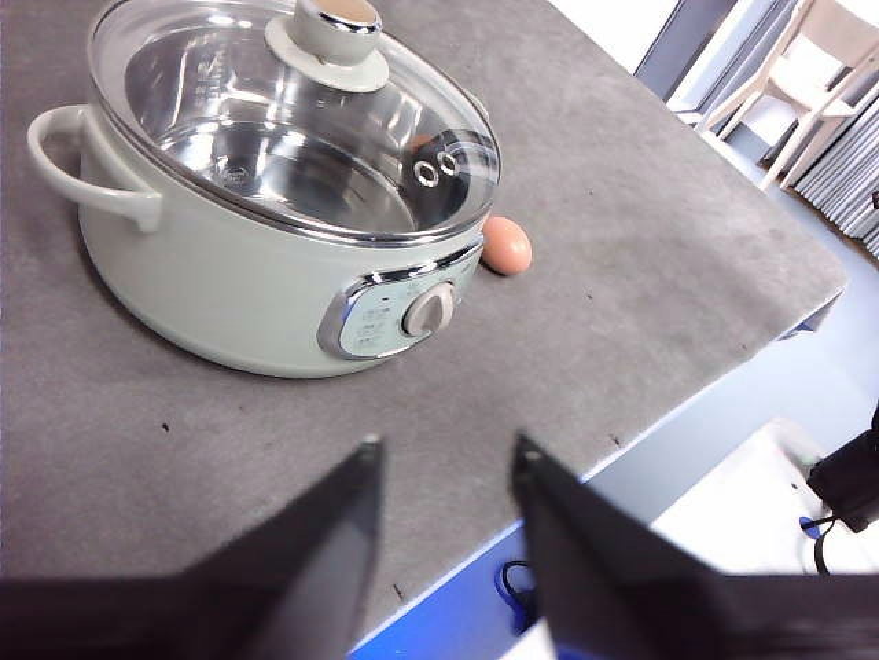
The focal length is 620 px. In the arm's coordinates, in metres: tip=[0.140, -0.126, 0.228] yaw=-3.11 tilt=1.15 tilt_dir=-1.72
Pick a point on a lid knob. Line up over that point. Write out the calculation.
Lid knob: pixel (326, 28)
Going straight down, the gripper lands: below the image
Gap right in the image: about -0.055 m
Gap up in the image: about 0.263 m
Image right, in the arm's axes = (cos(yaw), sin(yaw)) = (cos(-3.11), sin(-3.11)) = (-1.000, -0.032)
Image up, in the arm's axes = (-sin(yaw), cos(yaw)) = (0.032, -1.000)
Move = gap right * image right + gap up * image up = -0.055 * (-1.000, -0.032) + 0.263 * (0.032, -1.000) = (0.063, -0.261) m
Target = tip + move = (0.140, -0.126) + (0.063, -0.261) = (0.203, -0.387) m
Length of the move = sqrt(0.063^2 + (-0.261)^2) = 0.268 m
Lined up before the move (within 0.02 m)? 0.268 >= 0.02, so no
